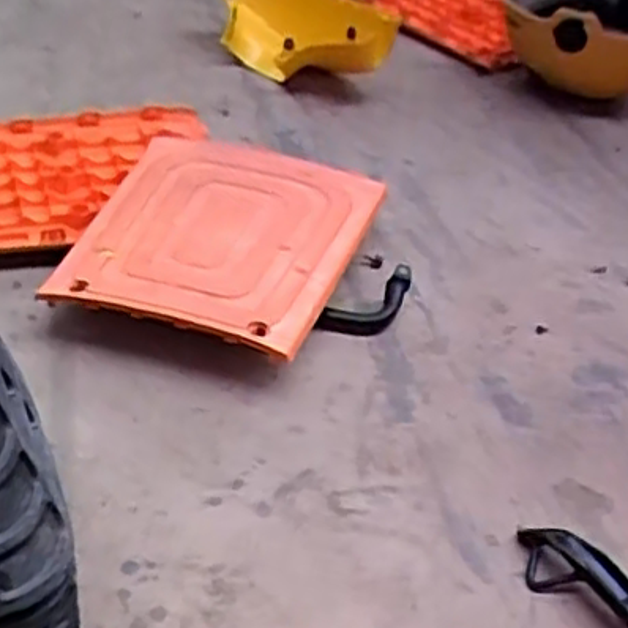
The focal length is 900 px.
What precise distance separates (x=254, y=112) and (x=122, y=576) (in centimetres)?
69.3

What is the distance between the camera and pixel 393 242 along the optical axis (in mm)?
1006

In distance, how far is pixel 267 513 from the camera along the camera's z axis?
68.8cm

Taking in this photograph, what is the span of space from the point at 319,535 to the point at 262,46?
88.0 cm

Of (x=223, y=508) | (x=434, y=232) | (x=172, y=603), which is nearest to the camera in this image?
(x=172, y=603)

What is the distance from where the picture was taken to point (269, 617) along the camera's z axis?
2.008ft

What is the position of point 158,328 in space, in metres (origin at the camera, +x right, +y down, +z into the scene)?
(-0.135, 0.013, 0.782)

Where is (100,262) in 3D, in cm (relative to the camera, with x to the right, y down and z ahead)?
(-19.6, -4.7, 82.3)

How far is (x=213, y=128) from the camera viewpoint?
1213 millimetres

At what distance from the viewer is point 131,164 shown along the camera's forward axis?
1.024 m

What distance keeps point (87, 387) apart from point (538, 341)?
45.0cm

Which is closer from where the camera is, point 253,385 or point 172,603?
point 172,603

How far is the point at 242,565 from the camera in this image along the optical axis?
0.642m

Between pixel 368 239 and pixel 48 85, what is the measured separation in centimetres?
52.2

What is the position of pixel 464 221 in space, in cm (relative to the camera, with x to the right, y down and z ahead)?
(17.4, -10.6, 106.8)

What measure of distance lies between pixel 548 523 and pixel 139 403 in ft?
1.147

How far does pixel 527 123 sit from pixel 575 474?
2.119ft

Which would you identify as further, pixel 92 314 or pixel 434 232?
pixel 434 232

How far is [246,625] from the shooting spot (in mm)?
606

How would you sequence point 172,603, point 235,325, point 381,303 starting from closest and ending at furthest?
point 172,603 → point 235,325 → point 381,303

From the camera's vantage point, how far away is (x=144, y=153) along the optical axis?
40.81 inches

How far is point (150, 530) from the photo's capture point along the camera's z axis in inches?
26.02

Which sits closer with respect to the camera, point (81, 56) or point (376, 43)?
point (376, 43)
